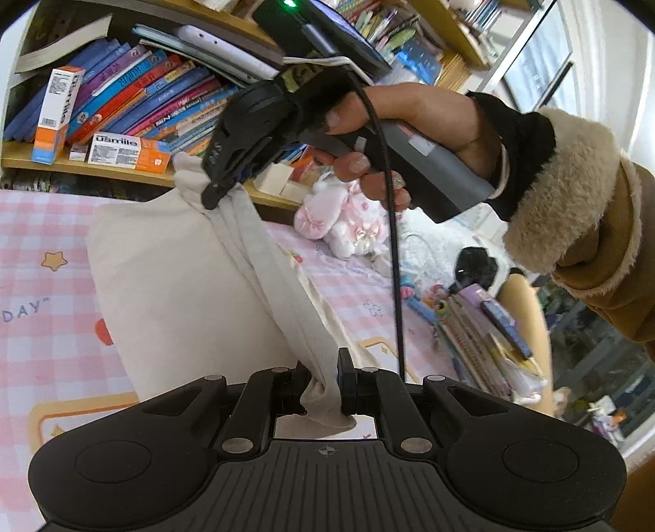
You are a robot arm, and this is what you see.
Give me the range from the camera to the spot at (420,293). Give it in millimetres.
Close to 690 millimetres.

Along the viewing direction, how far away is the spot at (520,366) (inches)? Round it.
About 19 inches from the camera.

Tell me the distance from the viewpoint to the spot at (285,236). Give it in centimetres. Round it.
Its depth is about 60 centimetres.

